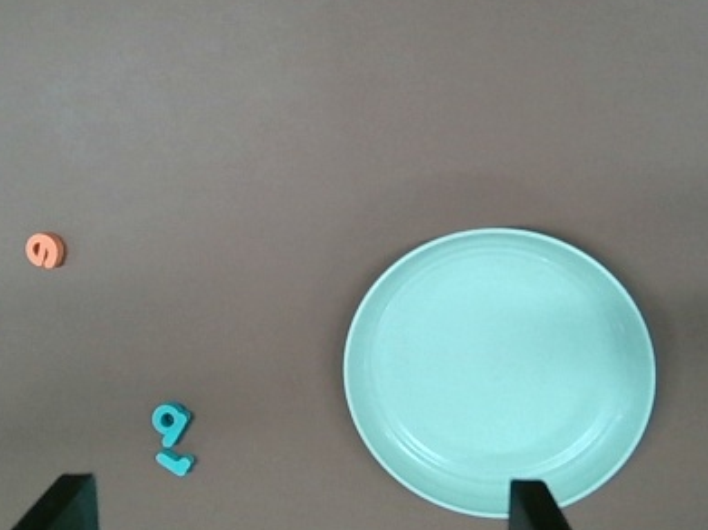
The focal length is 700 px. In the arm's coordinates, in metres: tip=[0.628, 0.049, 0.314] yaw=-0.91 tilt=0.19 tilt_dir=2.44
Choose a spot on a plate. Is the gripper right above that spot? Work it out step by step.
Plate: at (498, 359)
Spot straight below the gripper: (420, 260)
Gap right in the image ~ 0.052 m
Gap up in the image ~ -0.068 m
Image right, in the arm's axes = (cos(yaw), sin(yaw)) = (cos(-0.91), sin(-0.91)) = (0.614, -0.790)
Image up, in the arm's axes = (-sin(yaw), cos(yaw)) = (0.790, 0.614)
Move = gap right * image right + gap up * image up = 0.052 * (0.614, -0.790) + (-0.068) * (0.790, 0.614) = (-0.022, -0.083) m
Target = tip + move = (0.628, 0.049) + (-0.022, -0.083) = (0.606, -0.034) m
Distance to move = sqrt((-0.022)**2 + (-0.083)**2) = 0.086 m
Lined up (within 0.02 m)? 0.086 >= 0.02, so no
